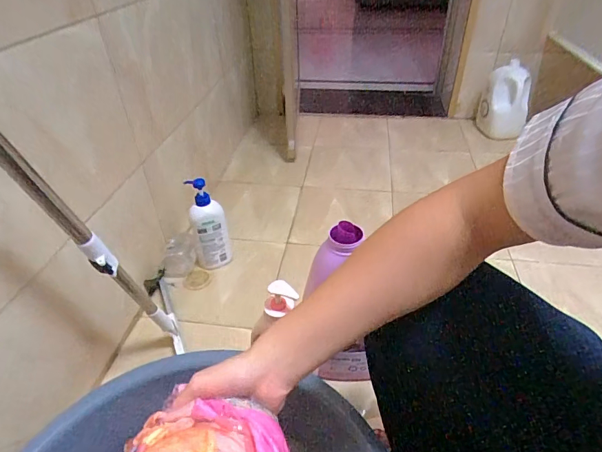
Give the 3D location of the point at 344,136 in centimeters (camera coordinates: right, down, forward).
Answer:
(17.0, -34.9, 153.9)

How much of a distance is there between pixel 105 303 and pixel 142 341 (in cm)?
11.7

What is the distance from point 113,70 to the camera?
32.20 inches

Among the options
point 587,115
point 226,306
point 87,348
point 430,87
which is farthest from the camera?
point 430,87

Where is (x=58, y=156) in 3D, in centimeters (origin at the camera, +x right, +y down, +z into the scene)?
(-42.2, -12.1, 68.8)

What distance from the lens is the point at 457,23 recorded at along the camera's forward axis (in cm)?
155.3

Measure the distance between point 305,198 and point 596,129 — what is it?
983 mm

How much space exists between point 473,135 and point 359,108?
0.80m

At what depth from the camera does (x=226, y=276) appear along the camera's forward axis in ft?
3.25

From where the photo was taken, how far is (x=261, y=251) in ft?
3.41

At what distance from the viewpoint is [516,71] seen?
4.615 feet

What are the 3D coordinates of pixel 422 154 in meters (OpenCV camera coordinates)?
(0.428, -0.251, 1.396)

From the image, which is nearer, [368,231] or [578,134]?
[578,134]

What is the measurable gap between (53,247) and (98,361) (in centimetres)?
26.0

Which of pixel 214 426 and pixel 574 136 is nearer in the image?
pixel 574 136

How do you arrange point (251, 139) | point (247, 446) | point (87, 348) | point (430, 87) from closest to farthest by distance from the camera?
1. point (247, 446)
2. point (87, 348)
3. point (251, 139)
4. point (430, 87)

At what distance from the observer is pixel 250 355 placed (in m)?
0.36

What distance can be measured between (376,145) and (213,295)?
923 millimetres

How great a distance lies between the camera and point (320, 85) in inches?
76.94

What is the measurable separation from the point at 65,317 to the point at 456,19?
159.5cm

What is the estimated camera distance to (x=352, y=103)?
6.763ft

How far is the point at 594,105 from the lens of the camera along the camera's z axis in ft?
0.79

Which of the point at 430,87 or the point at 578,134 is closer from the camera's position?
the point at 578,134
